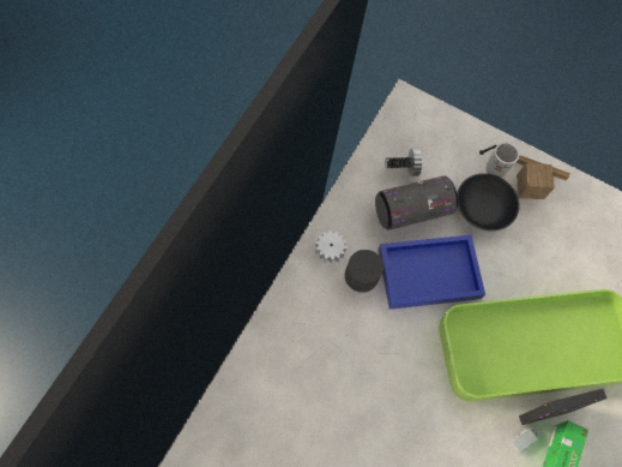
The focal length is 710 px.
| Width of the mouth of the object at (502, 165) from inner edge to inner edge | 0.036 m |
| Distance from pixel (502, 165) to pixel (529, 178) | 0.049 m |
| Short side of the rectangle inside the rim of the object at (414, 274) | 0.089 m |
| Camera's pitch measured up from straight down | 24 degrees |
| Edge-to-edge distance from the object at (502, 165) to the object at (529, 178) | 0.016 m |
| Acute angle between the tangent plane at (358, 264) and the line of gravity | 90 degrees |
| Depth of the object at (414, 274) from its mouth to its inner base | 0.016 m |
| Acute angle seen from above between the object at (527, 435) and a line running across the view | 35 degrees |
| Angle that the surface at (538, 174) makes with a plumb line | 90 degrees |
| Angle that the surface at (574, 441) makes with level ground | 0 degrees |
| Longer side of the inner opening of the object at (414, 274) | 0.138 m |
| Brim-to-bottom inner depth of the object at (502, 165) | 0.048 m |
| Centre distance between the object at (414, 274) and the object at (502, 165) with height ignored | 0.240 m |
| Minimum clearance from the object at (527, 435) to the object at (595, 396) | 0.006 m |
